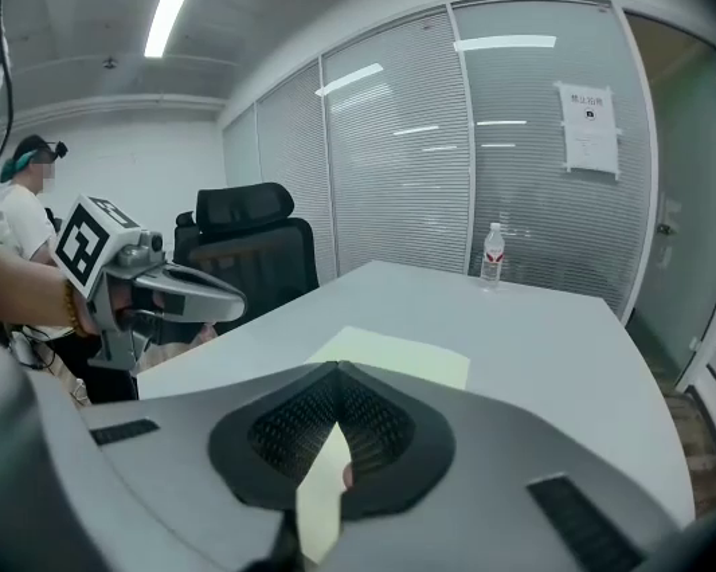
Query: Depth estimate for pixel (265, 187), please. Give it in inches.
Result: It's about 22.8 in away.
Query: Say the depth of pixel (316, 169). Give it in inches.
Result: It's roughly 54.0 in from the lens.
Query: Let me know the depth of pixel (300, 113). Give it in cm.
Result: 123.6 cm from the camera.
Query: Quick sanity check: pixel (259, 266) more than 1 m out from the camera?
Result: no
